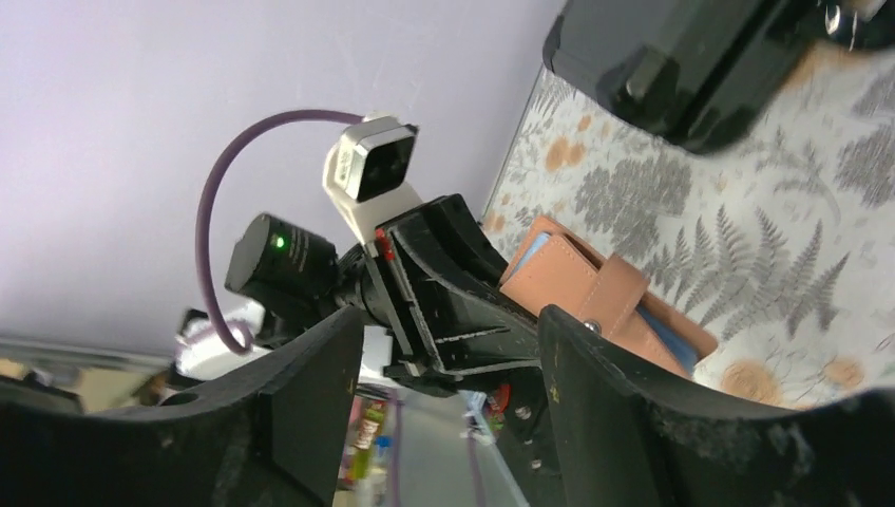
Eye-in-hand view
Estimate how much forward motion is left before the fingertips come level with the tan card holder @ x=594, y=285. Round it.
I'd say 0.05 meters.
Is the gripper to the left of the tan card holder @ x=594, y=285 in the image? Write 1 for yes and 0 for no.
1
